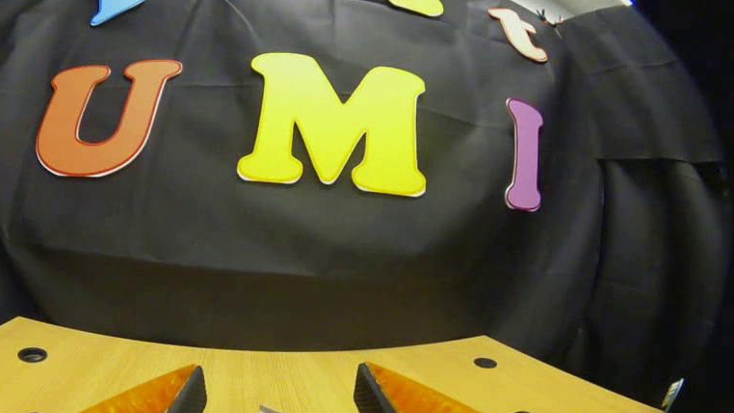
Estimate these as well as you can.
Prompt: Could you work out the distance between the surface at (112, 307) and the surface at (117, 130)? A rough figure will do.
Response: 348 millimeters

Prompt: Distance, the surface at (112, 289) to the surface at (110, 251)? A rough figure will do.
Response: 73 millimeters

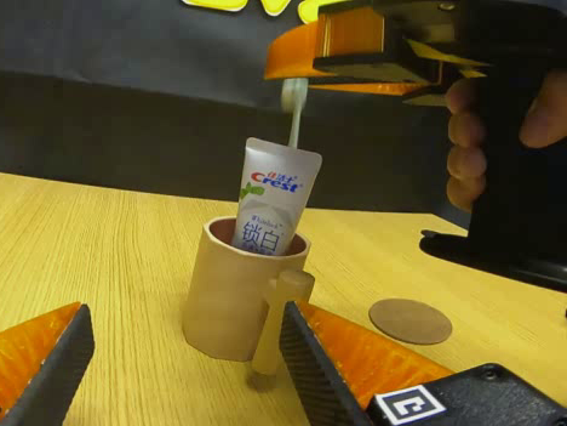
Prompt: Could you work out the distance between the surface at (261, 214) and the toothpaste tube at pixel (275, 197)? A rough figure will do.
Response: 15 millimeters

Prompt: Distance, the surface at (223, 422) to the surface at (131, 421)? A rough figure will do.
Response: 52 millimeters

